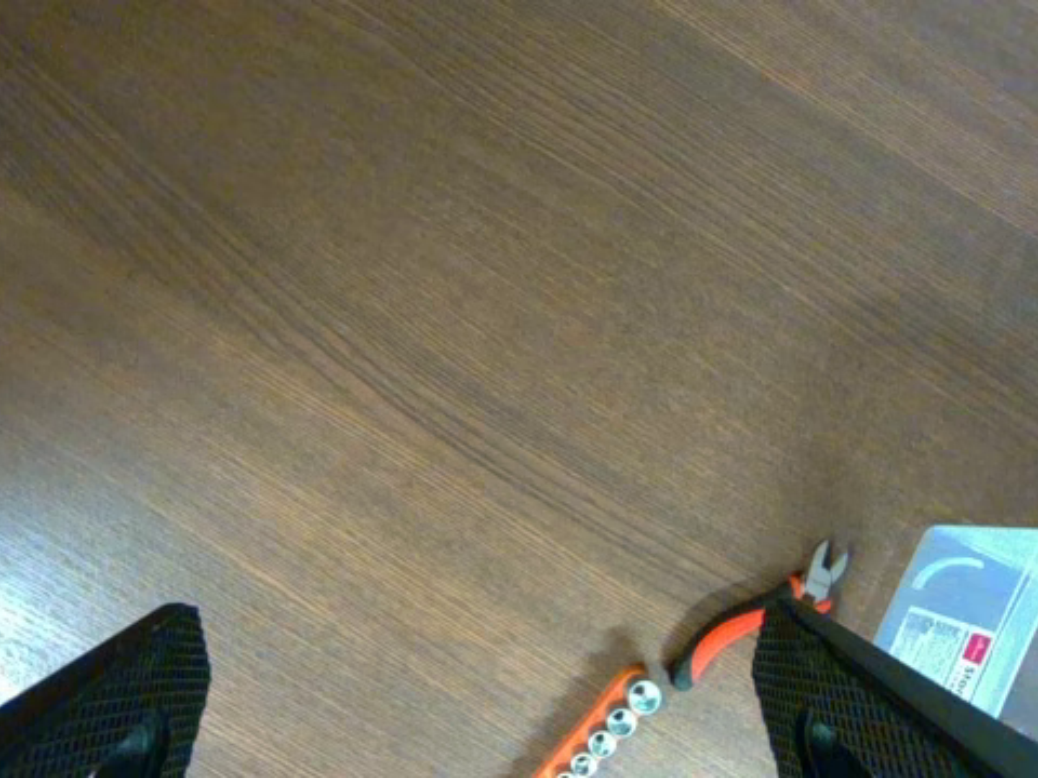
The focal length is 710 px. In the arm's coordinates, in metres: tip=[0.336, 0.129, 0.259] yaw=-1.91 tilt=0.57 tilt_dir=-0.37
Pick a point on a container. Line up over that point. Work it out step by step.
Container: pixel (1030, 619)
Going straight down, the gripper lands at: (472, 513)
Gap right in the picture ≈ 0.220 m
Gap up in the picture ≈ -0.034 m
Picture right, in the arm's axes = (cos(yaw), sin(yaw)) = (cos(-1.91), sin(-1.91)) = (-0.333, -0.943)
Picture up, in the arm's axes = (-sin(yaw), cos(yaw)) = (0.943, -0.333)
Move = gap right × picture right + gap up × picture up = 0.220 × (-0.333, -0.943) + (-0.034) × (0.943, -0.333) = (-0.105, -0.196) m
Goal = tip + move = (0.336, 0.129) + (-0.105, -0.196) = (0.231, -0.067) m
Distance to move = √((-0.105)² + (-0.196)²) = 0.222 m
Lined up already (within 0.02 m)? 0.222 ≥ 0.02, so no
